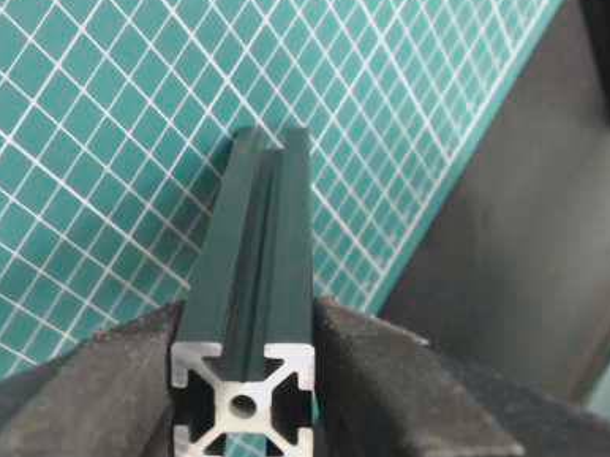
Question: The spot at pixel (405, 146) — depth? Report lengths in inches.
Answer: Measured from the camera, the spot at pixel (405, 146) is 13.2 in away.

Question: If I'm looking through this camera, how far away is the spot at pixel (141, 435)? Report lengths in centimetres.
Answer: The spot at pixel (141, 435) lies at roughly 12.0 cm from the camera.

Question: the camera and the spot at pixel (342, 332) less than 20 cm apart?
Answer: Yes.

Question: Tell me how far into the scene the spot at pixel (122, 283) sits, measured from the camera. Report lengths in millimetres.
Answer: The range from the camera to the spot at pixel (122, 283) is 257 mm.

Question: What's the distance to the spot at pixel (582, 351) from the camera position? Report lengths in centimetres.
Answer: The distance from the camera to the spot at pixel (582, 351) is 56.7 cm.

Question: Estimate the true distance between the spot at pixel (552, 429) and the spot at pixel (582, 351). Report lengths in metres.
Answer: The spot at pixel (582, 351) lies at a distance from the spot at pixel (552, 429) of about 0.490 m.

